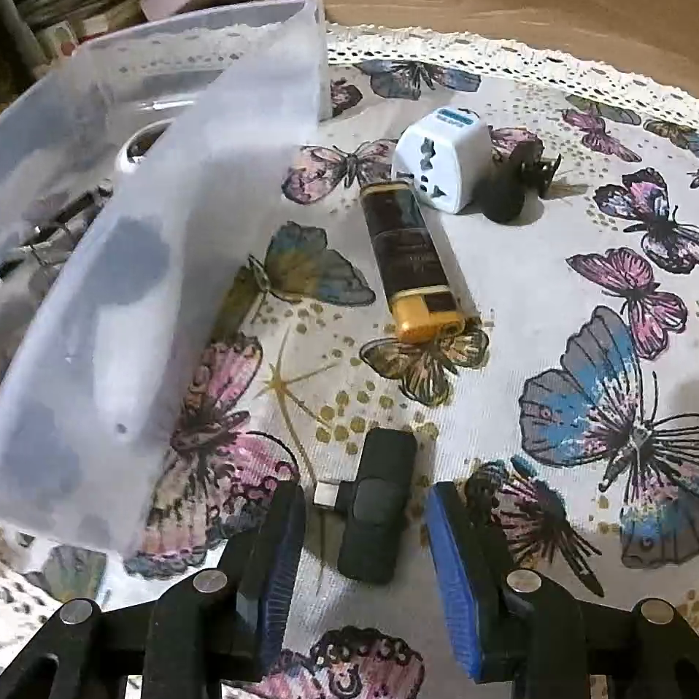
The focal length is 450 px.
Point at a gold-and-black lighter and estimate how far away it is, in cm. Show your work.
Location: (411, 262)
Endpoints: (379, 269), (438, 253)
Apparent span = √((438 - 379)² + (269 - 253)²) = 61 px
True span ≈ 2.3 cm
Distance from the camera = focal length · true span / apparent span = 450 · 2.3 / 61 = 17.0 cm
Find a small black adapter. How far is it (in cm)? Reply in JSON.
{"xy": [379, 514], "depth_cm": 12.0}
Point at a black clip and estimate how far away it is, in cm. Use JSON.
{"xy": [517, 185], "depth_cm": 17.3}
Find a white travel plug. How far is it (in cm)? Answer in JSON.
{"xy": [444, 156], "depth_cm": 15.9}
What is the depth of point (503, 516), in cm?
12.2
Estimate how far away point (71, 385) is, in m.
0.085
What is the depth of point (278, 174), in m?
0.190
